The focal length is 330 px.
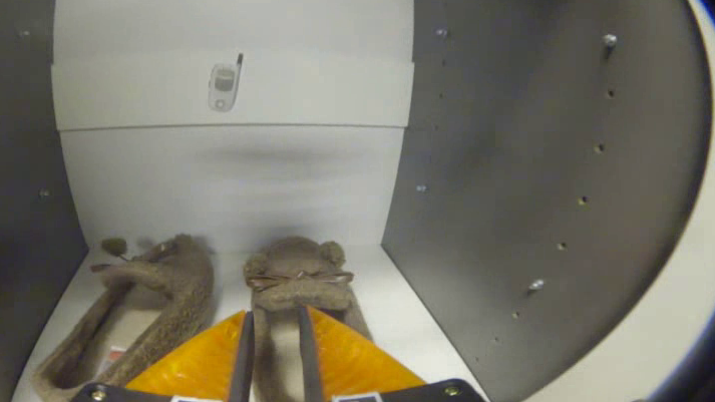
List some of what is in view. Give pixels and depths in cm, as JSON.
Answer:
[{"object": "shoe cabinet", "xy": [231, 191], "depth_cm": 29.4}]

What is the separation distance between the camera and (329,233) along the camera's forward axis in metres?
0.353

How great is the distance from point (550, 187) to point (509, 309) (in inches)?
3.63

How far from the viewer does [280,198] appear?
0.314m

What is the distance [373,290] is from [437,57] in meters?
0.245

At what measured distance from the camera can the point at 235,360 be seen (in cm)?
9.5

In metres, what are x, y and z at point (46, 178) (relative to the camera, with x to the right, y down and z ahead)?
(-0.262, -0.018, 0.188)

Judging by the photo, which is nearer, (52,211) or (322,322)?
(322,322)

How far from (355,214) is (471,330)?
18.4 centimetres

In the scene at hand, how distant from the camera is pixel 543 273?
0.170 metres

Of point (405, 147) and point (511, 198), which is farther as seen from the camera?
point (405, 147)

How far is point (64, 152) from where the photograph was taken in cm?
21.5

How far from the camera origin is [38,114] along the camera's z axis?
0.541 feet

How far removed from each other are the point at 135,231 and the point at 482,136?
1.095ft

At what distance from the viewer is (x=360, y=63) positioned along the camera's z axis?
0.900 feet

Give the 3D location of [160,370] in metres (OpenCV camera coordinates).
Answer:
(-0.059, 0.065, 0.079)

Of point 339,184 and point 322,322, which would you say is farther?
point 339,184

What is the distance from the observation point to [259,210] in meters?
0.313
